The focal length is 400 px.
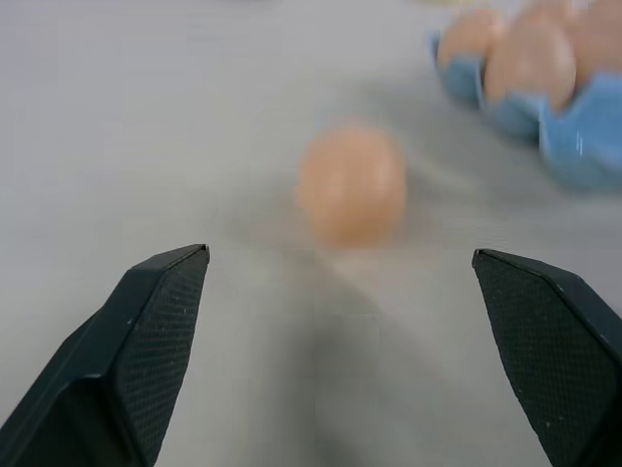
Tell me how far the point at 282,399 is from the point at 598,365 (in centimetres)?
7.4

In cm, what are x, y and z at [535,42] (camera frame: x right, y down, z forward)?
(10.2, -8.7, 17.6)

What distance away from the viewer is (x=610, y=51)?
0.582ft

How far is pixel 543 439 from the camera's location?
70 millimetres

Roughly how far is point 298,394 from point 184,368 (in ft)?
0.117

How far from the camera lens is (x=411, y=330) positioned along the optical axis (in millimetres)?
121

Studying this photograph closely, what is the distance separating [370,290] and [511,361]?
0.193 ft

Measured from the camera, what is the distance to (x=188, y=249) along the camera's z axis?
0.095 metres

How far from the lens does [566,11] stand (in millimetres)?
200

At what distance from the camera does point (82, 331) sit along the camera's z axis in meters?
0.063

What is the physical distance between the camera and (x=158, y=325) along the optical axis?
70 millimetres

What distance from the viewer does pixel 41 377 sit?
0.057 meters

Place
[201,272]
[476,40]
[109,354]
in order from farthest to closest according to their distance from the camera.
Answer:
[476,40] > [201,272] > [109,354]

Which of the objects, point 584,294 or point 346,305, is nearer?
point 584,294

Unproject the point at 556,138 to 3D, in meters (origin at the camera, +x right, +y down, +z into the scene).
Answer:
(0.113, -0.044, 0.179)

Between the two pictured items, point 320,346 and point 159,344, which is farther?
point 320,346

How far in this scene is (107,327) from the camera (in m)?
0.062

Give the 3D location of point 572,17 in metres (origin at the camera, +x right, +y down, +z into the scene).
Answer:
(0.133, -0.110, 0.198)

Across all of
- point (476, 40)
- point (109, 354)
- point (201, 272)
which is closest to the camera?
point (109, 354)

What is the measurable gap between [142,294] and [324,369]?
0.207 ft

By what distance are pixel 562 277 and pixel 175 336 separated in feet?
0.249

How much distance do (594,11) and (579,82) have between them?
0.045 meters

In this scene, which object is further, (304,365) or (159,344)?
(304,365)
